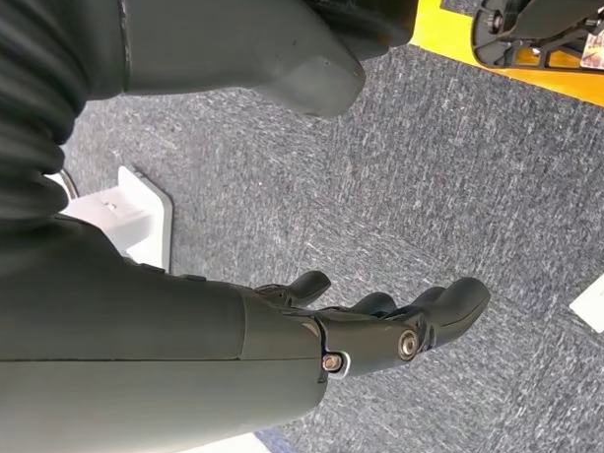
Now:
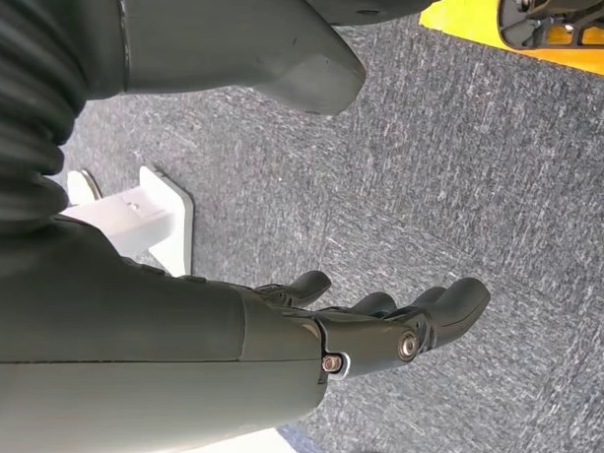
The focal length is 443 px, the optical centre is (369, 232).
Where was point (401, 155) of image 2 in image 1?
[379, 164]
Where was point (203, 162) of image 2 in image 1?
[183, 164]
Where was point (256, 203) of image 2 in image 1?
[236, 206]
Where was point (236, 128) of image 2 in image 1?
[218, 132]
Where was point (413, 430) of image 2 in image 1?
[387, 432]
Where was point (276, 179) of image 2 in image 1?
[256, 183]
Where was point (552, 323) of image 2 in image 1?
[519, 329]
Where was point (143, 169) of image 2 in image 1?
[122, 169]
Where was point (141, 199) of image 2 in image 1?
[119, 199]
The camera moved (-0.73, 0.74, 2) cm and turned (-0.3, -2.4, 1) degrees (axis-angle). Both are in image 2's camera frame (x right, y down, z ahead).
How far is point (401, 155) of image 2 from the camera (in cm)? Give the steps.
In image 1: (379, 164)
Lens distortion: small
Corrected for the turn = (379, 164) rotated by (0.3, 2.4, -1) degrees = (396, 161)
Parallax in y = 161 - 155 = 6 px, too small to triangulate
Estimated depth ~ 72.1 cm
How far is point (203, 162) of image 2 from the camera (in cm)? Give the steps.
In image 1: (183, 164)
Lens distortion: small
Corrected for the turn = (183, 164) rotated by (0.3, 2.4, -1) degrees = (203, 166)
Parallax in y = 166 - 162 = 4 px, too small to triangulate
Estimated depth ~ 113.9 cm
